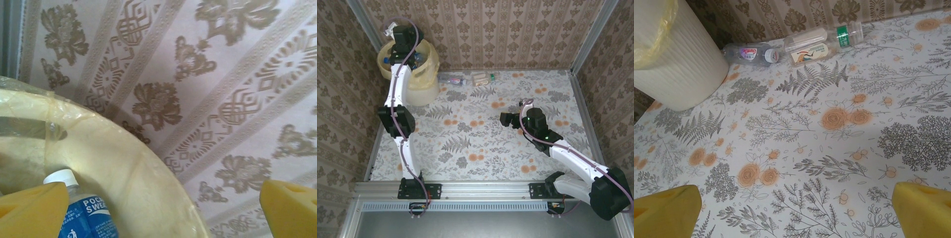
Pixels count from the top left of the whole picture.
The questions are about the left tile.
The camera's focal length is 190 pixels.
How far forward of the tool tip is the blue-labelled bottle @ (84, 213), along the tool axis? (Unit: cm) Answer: Something like 5.8 cm.
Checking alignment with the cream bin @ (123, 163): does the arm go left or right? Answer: Confirmed: left.
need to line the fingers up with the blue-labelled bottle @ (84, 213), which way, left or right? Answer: Left, judging by the image.
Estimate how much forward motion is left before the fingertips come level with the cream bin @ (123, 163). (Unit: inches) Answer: Approximately 3.2 in.
